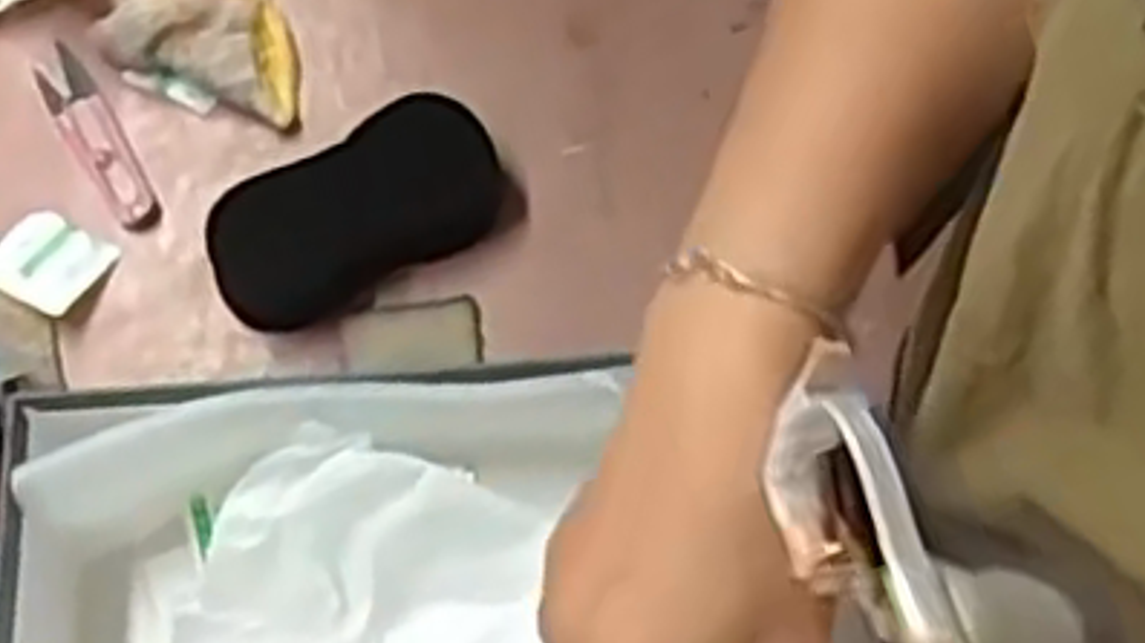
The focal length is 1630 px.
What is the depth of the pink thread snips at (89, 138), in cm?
73.3
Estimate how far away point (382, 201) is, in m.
0.683
